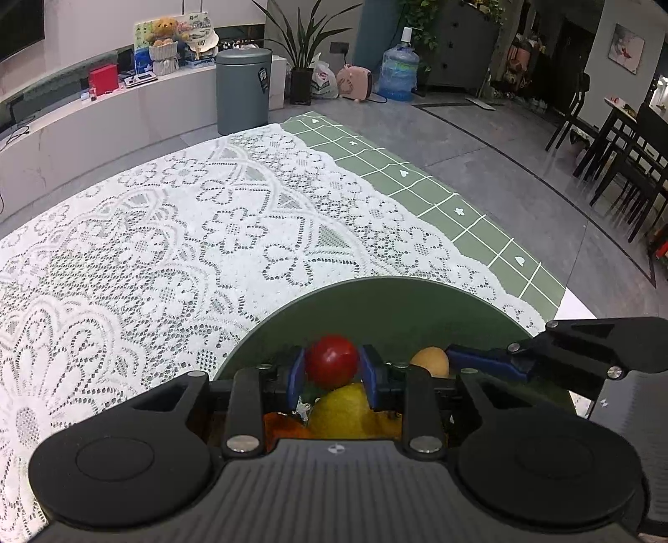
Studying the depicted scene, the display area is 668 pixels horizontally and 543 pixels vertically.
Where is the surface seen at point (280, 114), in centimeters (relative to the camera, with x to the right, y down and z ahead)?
(-29.3, -88.3, 149.4)

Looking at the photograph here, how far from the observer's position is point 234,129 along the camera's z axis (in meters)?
1.259

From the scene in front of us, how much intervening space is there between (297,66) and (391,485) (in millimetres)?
1928

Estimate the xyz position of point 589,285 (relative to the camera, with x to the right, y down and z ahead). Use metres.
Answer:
(1.056, 0.030, 0.976)

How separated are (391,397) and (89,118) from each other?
57.86 inches

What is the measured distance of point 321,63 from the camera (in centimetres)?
159.2

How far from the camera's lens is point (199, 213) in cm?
30.5

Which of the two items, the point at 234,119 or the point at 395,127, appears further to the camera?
the point at 395,127

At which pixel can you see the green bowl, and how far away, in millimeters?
[401,309], 180 millimeters

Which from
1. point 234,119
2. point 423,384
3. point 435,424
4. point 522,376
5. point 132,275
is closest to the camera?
point 435,424

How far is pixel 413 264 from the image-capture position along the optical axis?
0.298 meters

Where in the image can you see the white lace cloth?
[167,251]

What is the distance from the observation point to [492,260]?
323mm

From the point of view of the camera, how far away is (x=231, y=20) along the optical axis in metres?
1.168

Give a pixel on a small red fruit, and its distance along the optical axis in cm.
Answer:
(333, 360), 14.9 cm

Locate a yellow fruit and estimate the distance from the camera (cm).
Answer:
(347, 412), 13.7 cm

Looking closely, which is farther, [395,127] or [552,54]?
[552,54]

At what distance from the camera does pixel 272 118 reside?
4.758ft

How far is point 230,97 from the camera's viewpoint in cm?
113.4

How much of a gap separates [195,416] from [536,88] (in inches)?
212.56

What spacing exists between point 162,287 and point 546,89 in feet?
17.708
